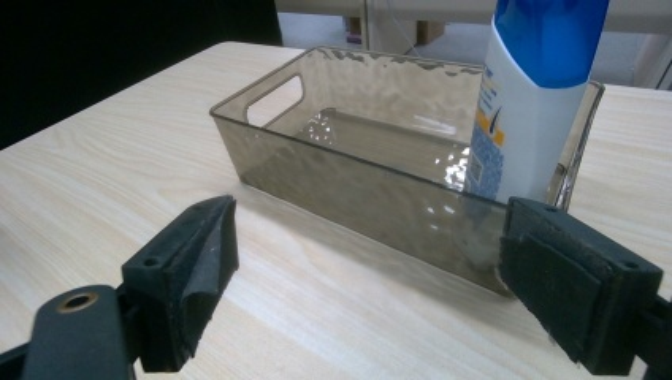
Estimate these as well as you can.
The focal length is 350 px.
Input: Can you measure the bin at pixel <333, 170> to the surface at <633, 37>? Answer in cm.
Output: Approx. 257.1 cm.
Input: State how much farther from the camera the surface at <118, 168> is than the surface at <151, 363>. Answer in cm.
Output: Approx. 31.4 cm.
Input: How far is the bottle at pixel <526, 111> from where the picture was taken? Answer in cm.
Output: Approx. 14.5 cm.
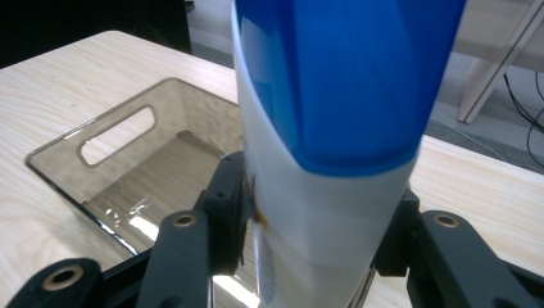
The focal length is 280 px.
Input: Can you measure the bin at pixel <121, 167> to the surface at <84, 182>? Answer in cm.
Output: Approx. 3.8 cm.
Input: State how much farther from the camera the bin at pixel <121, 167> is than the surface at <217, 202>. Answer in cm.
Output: Approx. 22.4 cm.
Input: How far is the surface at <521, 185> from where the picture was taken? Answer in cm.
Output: Approx. 31.5 cm.
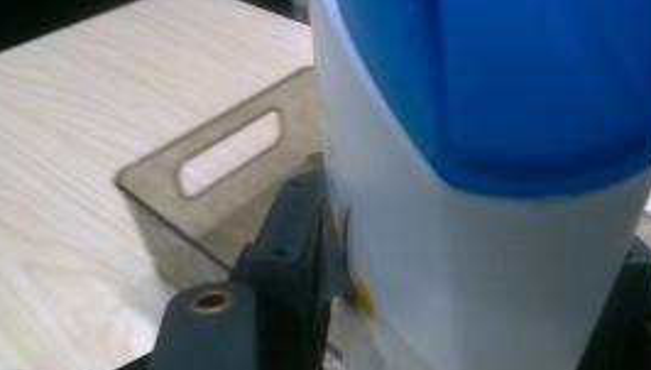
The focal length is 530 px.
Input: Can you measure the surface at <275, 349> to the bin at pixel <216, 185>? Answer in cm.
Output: Approx. 28.3 cm.
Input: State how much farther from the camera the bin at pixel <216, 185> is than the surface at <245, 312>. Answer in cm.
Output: Approx. 28.2 cm.
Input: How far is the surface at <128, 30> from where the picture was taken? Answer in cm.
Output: Approx. 58.9 cm.
